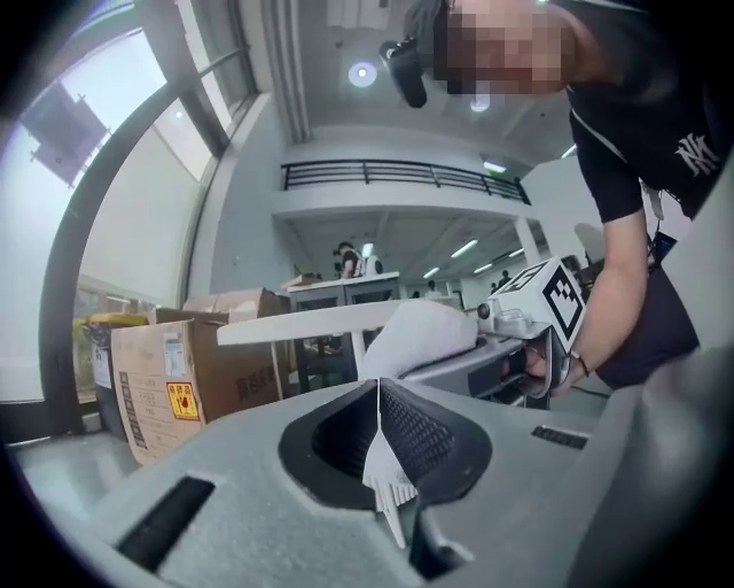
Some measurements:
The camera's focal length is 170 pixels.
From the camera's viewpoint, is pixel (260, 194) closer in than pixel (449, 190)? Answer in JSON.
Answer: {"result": true}
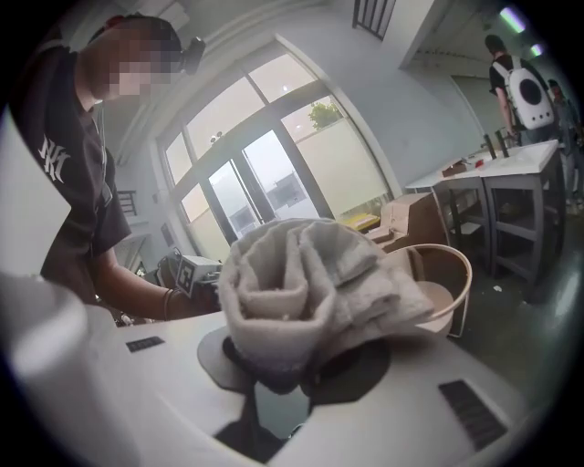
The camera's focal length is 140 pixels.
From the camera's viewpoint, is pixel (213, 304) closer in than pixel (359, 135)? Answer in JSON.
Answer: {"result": true}
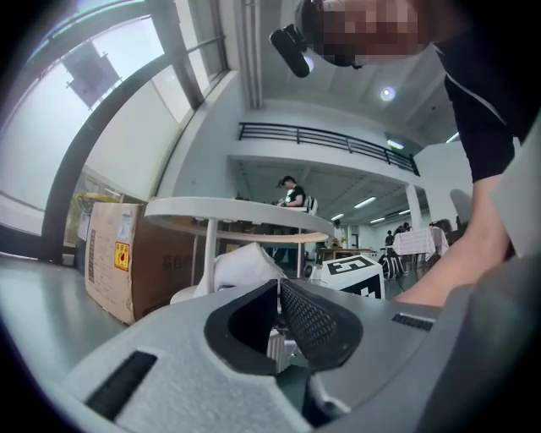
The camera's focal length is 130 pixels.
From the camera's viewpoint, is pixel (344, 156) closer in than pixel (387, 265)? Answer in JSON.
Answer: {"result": false}
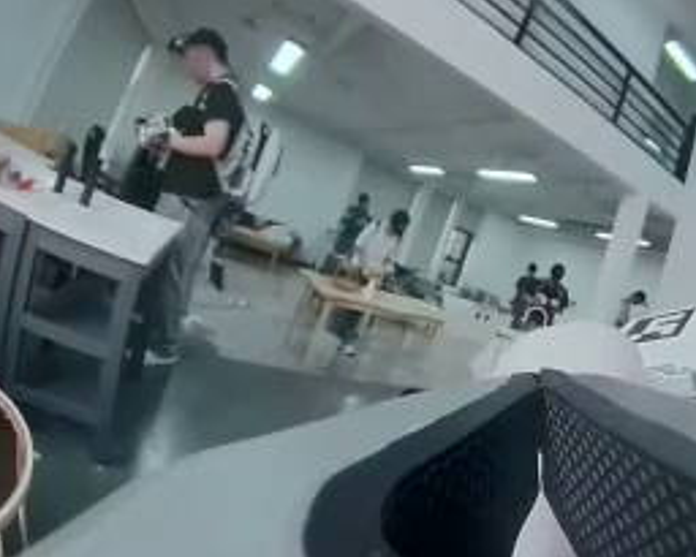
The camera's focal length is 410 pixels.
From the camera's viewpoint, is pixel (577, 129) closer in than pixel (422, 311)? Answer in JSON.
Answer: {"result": true}
